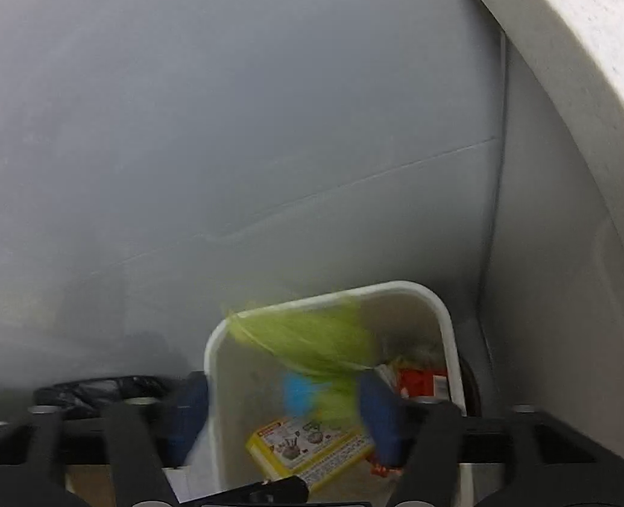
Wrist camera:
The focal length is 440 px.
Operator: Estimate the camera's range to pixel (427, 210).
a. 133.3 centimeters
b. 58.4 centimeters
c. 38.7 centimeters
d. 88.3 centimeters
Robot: c
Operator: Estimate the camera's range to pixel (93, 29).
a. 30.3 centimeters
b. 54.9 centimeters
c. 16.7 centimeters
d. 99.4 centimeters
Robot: c
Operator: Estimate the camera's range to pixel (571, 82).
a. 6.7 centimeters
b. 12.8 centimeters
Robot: b
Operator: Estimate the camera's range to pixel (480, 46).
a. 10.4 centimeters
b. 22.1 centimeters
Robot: b
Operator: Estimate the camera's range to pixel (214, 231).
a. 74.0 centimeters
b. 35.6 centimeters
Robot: b
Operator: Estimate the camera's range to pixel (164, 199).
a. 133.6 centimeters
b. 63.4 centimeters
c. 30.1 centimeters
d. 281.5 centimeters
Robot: c
